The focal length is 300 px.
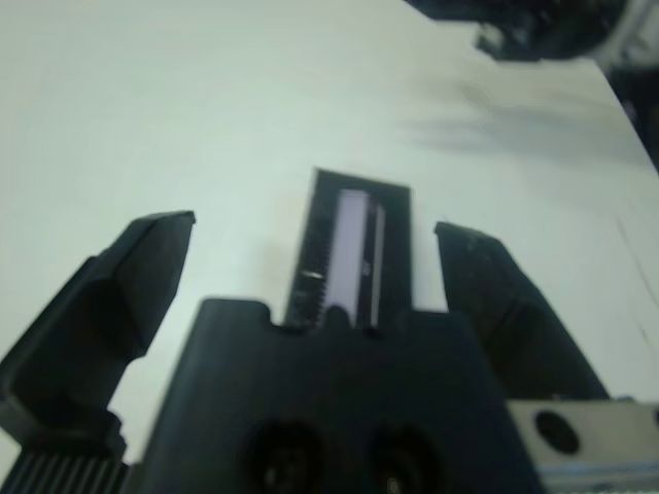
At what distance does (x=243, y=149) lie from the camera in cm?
21.9

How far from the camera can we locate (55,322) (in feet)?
0.21

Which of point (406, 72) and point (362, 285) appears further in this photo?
point (406, 72)

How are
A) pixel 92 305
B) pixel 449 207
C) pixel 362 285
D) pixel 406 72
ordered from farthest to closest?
pixel 406 72 → pixel 449 207 → pixel 362 285 → pixel 92 305

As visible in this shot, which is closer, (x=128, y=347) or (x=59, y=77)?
(x=128, y=347)

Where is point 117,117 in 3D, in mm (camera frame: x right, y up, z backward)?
(-142, 96, -222)

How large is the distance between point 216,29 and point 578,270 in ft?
1.17

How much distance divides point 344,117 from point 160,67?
0.16 metres

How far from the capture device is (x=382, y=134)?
0.24 meters

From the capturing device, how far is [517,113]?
0.26 m

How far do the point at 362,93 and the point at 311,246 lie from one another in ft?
0.57

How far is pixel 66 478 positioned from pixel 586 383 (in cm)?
10.3

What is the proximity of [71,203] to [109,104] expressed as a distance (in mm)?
93

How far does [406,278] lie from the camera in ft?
0.51

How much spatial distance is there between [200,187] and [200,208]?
17 millimetres

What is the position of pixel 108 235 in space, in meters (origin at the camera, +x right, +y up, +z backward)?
(-0.118, 0.008, -0.177)

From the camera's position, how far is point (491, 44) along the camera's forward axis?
0.20 m

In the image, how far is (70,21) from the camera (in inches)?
10.72

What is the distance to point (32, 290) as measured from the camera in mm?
157

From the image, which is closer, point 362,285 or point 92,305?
point 92,305

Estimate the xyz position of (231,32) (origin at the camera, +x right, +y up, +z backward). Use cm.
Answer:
(-7.6, 20.5, -28.6)

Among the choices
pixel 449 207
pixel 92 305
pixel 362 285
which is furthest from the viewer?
pixel 449 207

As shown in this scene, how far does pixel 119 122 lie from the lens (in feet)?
0.72
